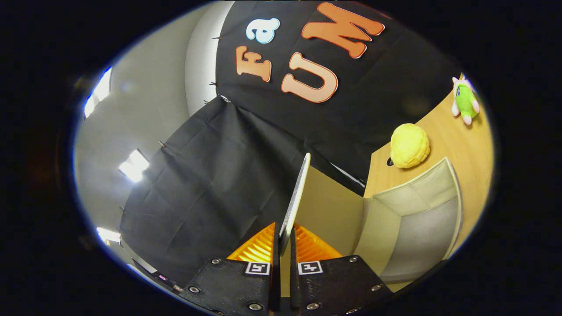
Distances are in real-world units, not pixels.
(1) How far would I have to move to get from pixel (293, 89) to pixel (365, 251) in a straight line?
Solution: 83.4 cm
(2) Does pixel (365, 251) or pixel (273, 172) sit farther from the camera?
Solution: pixel (273, 172)
(3) Guess how far pixel (293, 89) is from the lens.
Solution: 69.5 cm
(4) What's the range from the camera to pixel (283, 181)?
Solution: 84.3 cm
(5) Depth comparison between pixel (334, 107) and pixel (235, 77): which is farther?
Solution: pixel (235, 77)
(6) How far do you reckon pixel (273, 172) is from pixel (283, 181)?
Solution: 8.3 cm
(7) how about pixel (347, 126), is it farther than 34 cm from the camera
Yes or no?
Solution: yes
